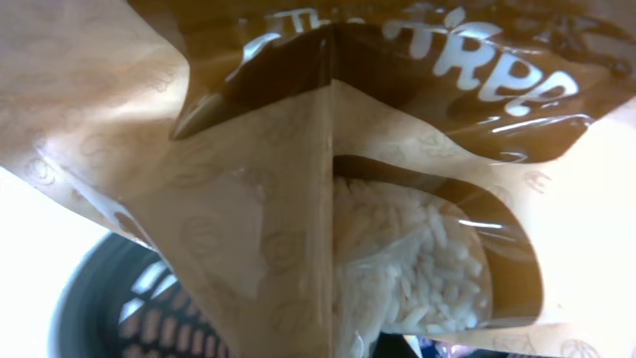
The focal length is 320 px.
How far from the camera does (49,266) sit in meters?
0.38

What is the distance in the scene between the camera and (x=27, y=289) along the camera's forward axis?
38.5cm

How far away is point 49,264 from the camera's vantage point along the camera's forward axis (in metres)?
0.38

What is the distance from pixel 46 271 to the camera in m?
0.38

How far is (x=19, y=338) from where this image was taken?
1.340 ft
